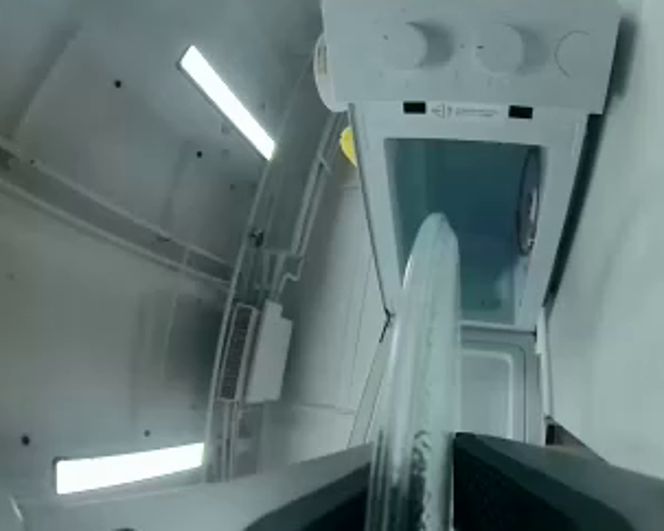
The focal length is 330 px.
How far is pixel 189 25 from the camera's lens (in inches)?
114.16

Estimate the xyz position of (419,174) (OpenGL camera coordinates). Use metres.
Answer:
(0.157, 0.173, -0.599)

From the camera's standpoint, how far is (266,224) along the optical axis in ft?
13.790

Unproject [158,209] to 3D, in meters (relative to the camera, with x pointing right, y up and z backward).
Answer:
(-1.759, 0.558, -3.400)

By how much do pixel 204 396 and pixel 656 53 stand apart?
4.556 metres

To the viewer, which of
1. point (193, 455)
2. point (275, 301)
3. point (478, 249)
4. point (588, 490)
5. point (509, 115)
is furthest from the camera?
point (275, 301)

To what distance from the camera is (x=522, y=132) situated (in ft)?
0.893

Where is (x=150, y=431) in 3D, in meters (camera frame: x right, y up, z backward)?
(-2.055, -1.702, -3.387)

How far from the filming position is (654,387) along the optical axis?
13.4 centimetres

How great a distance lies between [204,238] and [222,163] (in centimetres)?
87.7

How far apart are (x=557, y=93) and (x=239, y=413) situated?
446.8 centimetres

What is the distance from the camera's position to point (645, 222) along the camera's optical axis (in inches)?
6.58

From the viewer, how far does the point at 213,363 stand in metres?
4.081

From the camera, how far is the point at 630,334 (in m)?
0.179

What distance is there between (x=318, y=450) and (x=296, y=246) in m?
2.578

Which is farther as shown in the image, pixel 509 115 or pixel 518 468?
pixel 509 115

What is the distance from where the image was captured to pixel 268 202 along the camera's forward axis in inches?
165.25

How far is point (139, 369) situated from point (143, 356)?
5.44 inches

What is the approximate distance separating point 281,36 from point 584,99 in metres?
4.617

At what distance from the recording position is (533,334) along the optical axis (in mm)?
422

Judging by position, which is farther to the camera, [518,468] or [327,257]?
[327,257]

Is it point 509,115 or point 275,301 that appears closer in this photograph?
point 509,115

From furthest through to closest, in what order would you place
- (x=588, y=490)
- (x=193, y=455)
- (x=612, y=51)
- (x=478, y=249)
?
(x=193, y=455)
(x=478, y=249)
(x=612, y=51)
(x=588, y=490)
